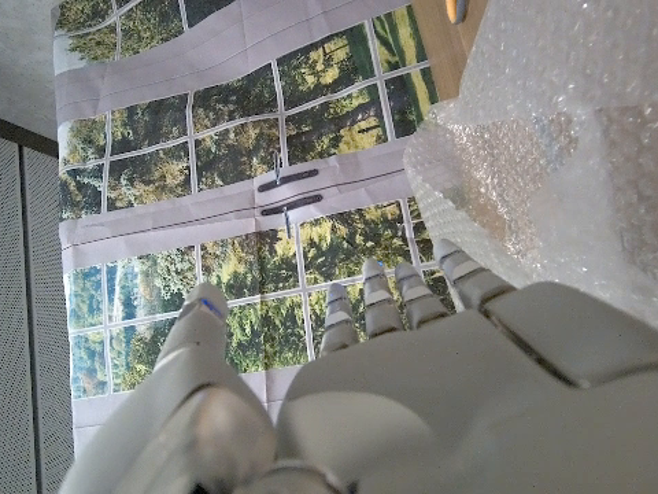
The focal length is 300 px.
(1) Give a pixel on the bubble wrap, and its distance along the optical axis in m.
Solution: [605, 137], 0.173 m
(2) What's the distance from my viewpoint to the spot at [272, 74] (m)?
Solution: 0.634 m
